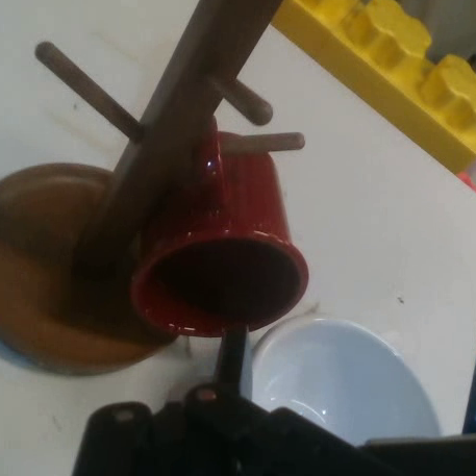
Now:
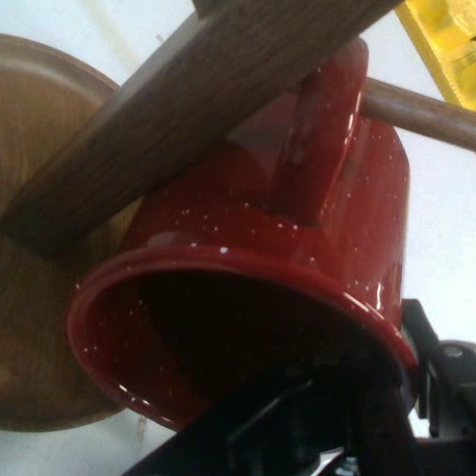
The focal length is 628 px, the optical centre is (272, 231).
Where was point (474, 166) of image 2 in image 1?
[365, 111]
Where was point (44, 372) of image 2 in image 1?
[126, 336]
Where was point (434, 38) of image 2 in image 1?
[318, 10]
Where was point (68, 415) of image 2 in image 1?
[147, 353]
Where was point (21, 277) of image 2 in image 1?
[95, 293]
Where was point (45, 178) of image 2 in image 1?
[89, 237]
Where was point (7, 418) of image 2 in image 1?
[117, 363]
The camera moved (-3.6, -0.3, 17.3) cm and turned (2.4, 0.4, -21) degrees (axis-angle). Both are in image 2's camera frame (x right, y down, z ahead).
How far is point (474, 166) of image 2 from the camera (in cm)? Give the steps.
Match in image 1: (365, 111)
Lens distortion: small
Corrected for the turn = (365, 111) rotated by (-2.4, -0.4, 21) degrees = (392, 178)
Shift in x = 392 - 474 = -82 px
Pixels from centre = 392 - 272 = 120 px
Depth = (focal length * move right - pixels from centre * move ahead) / shift = (628 * (-3.6) - 120 * 17.3) / (-82) = (-2260.8 - 2076) / (-82) = -4336.8 / (-82) = 52.9 cm
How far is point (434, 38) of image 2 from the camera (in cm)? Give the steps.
Match in image 1: (318, 10)
Lens distortion: small
Corrected for the turn = (318, 10) rotated by (-2.4, -0.4, 21) degrees = (383, 69)
Shift in x = 383 - 434 = -51 px
Pixels from centre = 383 - 272 = 111 px
Depth = (focal length * move right - pixels from centre * move ahead) / shift = (628 * (-3.6) - 111 * 17.3) / (-51) = (-2260.8 - 1920.3) / (-51) = -4181.1 / (-51) = 82.0 cm
